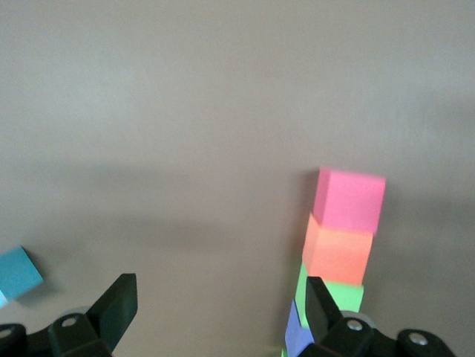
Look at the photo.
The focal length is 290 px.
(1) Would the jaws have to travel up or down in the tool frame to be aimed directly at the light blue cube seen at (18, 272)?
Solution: down
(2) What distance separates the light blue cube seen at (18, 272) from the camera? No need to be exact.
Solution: approximately 38 centimetres
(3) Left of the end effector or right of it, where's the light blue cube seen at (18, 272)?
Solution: left
